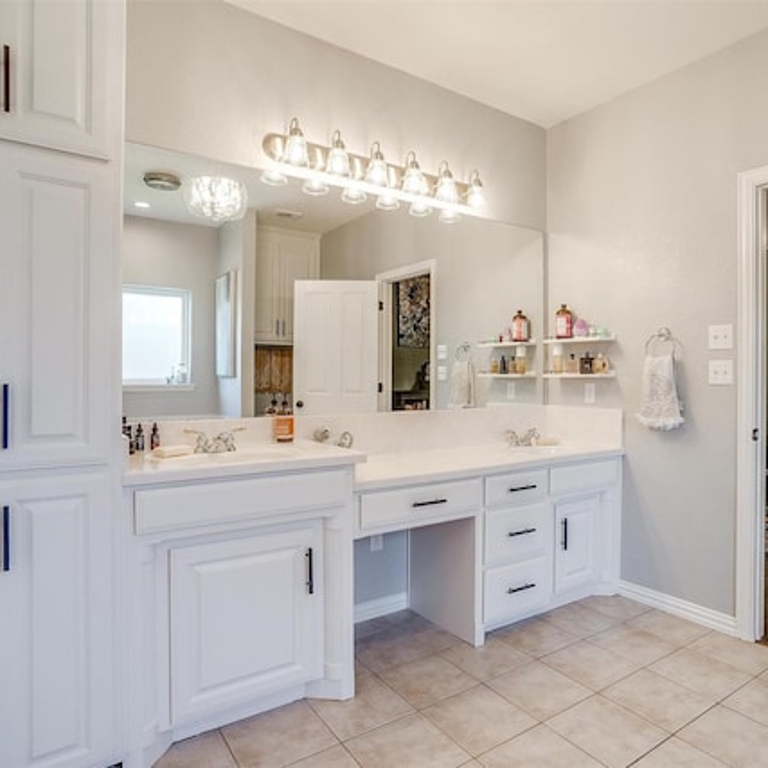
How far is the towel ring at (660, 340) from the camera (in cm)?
287.4
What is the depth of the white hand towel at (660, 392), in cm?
278.7
